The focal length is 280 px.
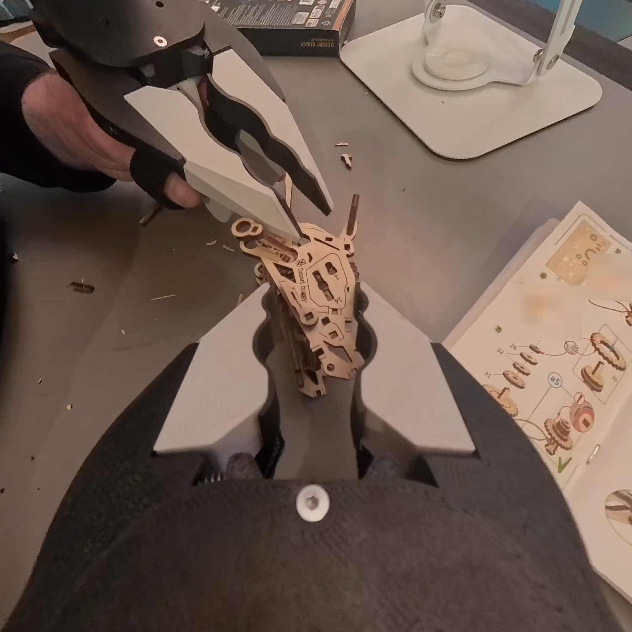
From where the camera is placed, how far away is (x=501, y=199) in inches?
8.44

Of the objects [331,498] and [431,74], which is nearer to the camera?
[331,498]

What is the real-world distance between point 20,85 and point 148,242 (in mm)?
116

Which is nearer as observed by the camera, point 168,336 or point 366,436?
point 366,436

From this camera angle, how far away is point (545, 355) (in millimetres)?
150

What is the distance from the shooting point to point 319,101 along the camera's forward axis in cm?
28.6

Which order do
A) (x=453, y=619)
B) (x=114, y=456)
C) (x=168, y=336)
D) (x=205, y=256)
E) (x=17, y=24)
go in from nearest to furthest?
(x=453, y=619) < (x=114, y=456) < (x=168, y=336) < (x=205, y=256) < (x=17, y=24)

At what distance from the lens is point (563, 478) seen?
0.14 metres

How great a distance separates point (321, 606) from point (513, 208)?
0.26 meters

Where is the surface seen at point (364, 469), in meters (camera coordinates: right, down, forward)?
(0.027, 0.084, 0.154)

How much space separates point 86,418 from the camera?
18.3 centimetres

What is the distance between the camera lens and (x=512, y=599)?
0.133 feet

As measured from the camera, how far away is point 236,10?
32.2 centimetres

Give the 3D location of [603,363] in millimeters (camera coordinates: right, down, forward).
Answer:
(156, 25, 152)

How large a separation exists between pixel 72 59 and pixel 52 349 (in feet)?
0.60

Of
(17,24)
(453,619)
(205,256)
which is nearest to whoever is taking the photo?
(453,619)

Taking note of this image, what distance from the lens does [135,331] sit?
0.668 feet

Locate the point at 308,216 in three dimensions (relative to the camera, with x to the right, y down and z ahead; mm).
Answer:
(-6, -83, 228)

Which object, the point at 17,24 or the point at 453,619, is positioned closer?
the point at 453,619

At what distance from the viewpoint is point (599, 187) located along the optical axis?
208 mm

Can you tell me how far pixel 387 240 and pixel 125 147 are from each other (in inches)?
6.93
